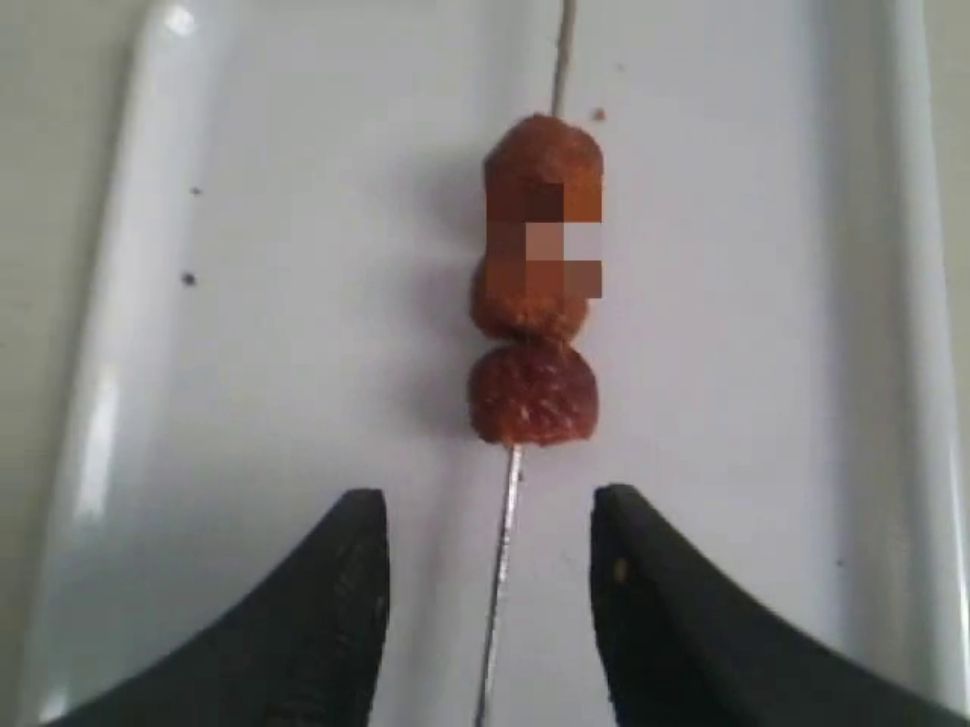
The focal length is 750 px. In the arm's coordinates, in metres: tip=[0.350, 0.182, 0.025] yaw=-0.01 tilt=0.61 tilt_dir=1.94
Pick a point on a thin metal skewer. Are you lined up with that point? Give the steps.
Thin metal skewer: at (513, 477)
Going straight down, the gripper lands at: (535, 531)
Error right in the picture ≈ -0.004 m
Error up in the picture ≈ 0.011 m
Picture right, in the arm's axes = (cos(yaw), sin(yaw)) = (cos(-0.01), sin(-0.01)) = (1.000, -0.010)
Picture up, in the arm's axes = (-sin(yaw), cos(yaw)) = (0.010, 1.000)
Move = error right * picture right + error up * picture up = -0.004 * (1.000, -0.010) + 0.011 * (0.010, 1.000) = (-0.004, 0.011) m
Target = tip + move = (0.350, 0.182) + (-0.004, 0.011) = (0.346, 0.193) m
Length of the move = sqrt((-0.004)^2 + 0.011^2) = 0.012 m
Lined up (within 0.02 m)? 0.012 < 0.02, so yes
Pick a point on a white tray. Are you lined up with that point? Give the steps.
White tray: at (766, 347)
Going straight down, the gripper lands at: (535, 531)
Error right in the picture ≈ 0.050 m
Error up in the picture ≈ 0.038 m
Picture right, in the arm's axes = (cos(yaw), sin(yaw)) = (cos(-0.01), sin(-0.01)) = (1.000, -0.010)
Picture up, in the arm's axes = (-sin(yaw), cos(yaw)) = (0.010, 1.000)
Move = error right * picture right + error up * picture up = 0.050 * (1.000, -0.010) + 0.038 * (0.010, 1.000) = (0.050, 0.037) m
Target = tip + move = (0.350, 0.182) + (0.050, 0.037) = (0.400, 0.219) m
Length of the move = sqrt(0.050^2 + 0.037^2) = 0.062 m
Lined up (within 0.02 m)? 0.062 >= 0.02, so no
